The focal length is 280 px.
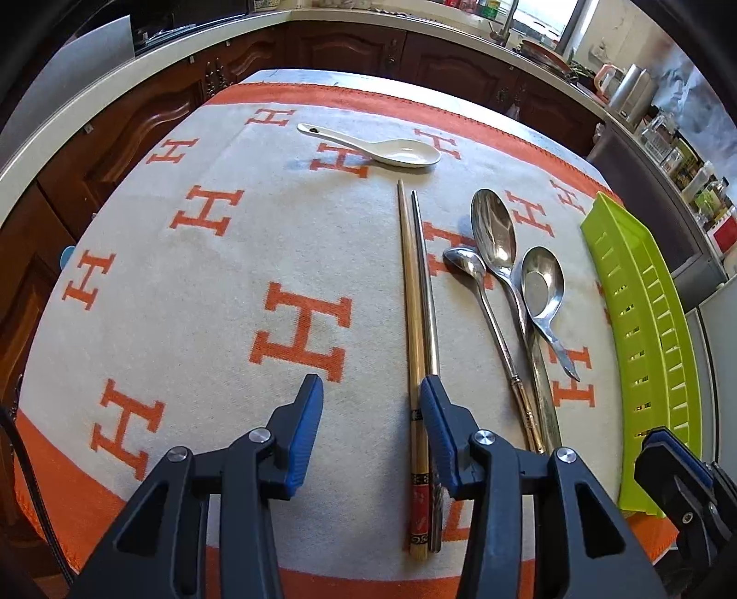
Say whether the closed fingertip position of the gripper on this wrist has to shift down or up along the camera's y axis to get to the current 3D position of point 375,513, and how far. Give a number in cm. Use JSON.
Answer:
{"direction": "down", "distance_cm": 5.7}

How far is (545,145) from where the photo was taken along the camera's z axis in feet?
1.112

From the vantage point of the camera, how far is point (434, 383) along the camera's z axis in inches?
4.37

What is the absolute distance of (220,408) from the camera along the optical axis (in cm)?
11.6

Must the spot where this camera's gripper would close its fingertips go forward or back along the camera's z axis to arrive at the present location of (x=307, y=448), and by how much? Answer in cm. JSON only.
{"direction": "back", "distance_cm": 4.6}

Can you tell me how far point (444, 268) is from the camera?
17.1 cm

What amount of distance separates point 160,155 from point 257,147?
0.359 feet

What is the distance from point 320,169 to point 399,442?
19.4 centimetres

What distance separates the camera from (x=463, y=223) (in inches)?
7.66

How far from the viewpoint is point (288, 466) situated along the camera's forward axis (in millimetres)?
69

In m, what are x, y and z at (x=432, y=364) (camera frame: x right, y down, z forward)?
(0.034, 0.026, 0.139)

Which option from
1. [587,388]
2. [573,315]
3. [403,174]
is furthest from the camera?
[403,174]

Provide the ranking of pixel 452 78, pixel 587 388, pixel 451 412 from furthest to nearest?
pixel 452 78
pixel 587 388
pixel 451 412

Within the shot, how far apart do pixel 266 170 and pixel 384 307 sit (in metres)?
0.145

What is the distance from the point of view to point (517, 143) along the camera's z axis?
0.296 metres

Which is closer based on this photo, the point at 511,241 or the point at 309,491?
the point at 309,491

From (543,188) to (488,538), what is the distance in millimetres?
330

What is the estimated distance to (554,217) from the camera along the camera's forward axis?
228 mm

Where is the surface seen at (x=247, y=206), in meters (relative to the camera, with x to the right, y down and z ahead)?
(-0.081, -0.072, 0.172)

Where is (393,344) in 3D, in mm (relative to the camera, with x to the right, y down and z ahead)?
(14, 16, 144)

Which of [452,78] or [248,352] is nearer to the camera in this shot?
[248,352]

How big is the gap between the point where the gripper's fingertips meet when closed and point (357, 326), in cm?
3.2

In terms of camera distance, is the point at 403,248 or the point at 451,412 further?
the point at 403,248

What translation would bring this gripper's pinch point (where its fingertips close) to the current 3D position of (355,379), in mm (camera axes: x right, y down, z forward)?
(-5, -2, 3)

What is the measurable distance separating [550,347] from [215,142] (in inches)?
12.84

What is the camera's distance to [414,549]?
9.7cm

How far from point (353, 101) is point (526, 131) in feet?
0.998
